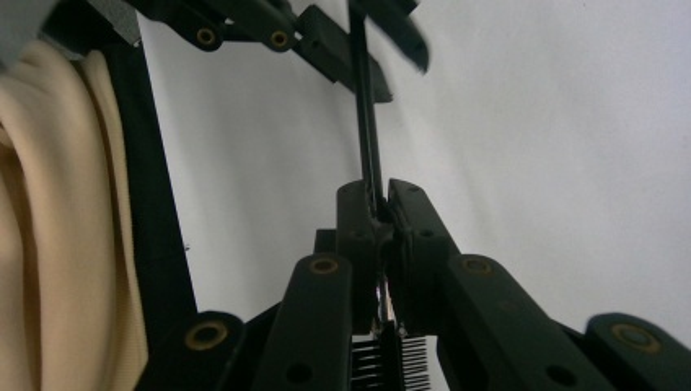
The thin black comb at (369, 139) has a depth from the camera of 4.4 inches.
Measured from the camera, point (268, 349) is 2.1 inches away.
The camera is separated from point (220, 127) by 7.5 inches.
The depth at point (421, 165) is 6.6 inches.
Between point (476, 269) and point (211, 294), the more distant from the lens is point (211, 294).
Taking depth into account, point (421, 165) and the thin black comb at (369, 139) are 2.5 inches apart.
Point (496, 43) has a depth from the camera of 6.3 inches.
The distance from the camera to point (514, 74) is 6.3 inches.
